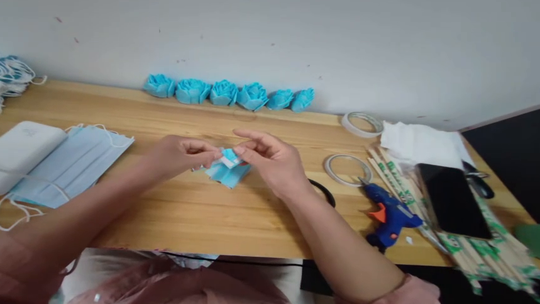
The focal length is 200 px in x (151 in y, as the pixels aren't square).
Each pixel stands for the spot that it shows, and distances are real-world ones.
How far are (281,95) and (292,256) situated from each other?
389 millimetres

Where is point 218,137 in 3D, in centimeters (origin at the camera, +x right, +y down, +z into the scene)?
(-9.5, -3.7, 36.7)

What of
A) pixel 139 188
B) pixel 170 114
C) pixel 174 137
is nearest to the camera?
pixel 139 188

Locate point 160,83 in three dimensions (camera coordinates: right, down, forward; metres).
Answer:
(-0.208, -0.176, 0.356)

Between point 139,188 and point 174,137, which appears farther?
point 174,137

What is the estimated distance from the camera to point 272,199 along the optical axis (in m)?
0.324

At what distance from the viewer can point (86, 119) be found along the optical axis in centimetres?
28.8

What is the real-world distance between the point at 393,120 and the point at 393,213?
1.093ft

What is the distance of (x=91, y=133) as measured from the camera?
26.8 centimetres

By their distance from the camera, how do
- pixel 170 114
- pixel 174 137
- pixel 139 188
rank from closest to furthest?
pixel 139 188
pixel 174 137
pixel 170 114

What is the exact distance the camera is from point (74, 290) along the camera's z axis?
25.1 centimetres

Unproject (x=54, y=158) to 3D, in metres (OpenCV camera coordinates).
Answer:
(-0.318, 0.009, 0.223)

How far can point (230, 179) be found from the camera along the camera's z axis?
30.9 centimetres

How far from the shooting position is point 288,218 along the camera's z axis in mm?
312

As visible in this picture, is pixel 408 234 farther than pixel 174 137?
Yes

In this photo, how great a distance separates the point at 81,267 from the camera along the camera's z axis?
0.882 feet

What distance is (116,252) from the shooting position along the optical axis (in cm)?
32.0

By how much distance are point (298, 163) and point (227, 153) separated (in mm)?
93

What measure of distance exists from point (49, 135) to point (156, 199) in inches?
8.35

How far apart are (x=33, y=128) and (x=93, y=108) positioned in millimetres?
113

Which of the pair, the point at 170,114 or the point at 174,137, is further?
the point at 170,114

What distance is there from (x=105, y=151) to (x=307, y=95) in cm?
41.1

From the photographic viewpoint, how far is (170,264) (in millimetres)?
369
